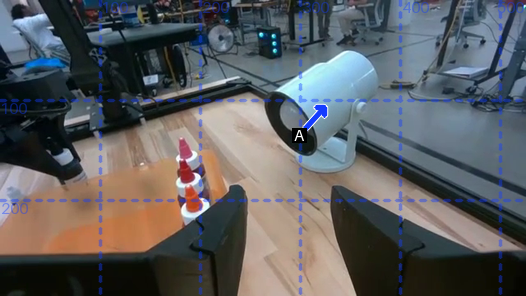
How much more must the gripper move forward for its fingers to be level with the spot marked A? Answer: about 25.8 cm
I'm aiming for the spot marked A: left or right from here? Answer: right
